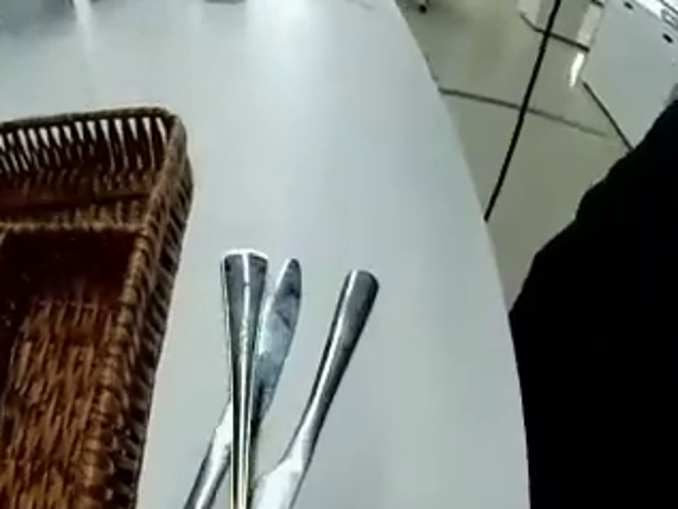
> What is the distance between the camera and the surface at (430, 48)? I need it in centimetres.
About 210.7 centimetres.
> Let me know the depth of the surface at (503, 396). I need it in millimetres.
The camera is 226 millimetres from the surface at (503, 396).
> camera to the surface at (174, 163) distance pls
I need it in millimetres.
The surface at (174, 163) sits about 229 millimetres away.
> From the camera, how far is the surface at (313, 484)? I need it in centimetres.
The camera is 18.5 centimetres from the surface at (313, 484).
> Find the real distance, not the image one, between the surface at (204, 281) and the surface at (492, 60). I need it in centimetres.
roughly 237.6 centimetres
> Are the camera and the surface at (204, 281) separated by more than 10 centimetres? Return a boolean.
true
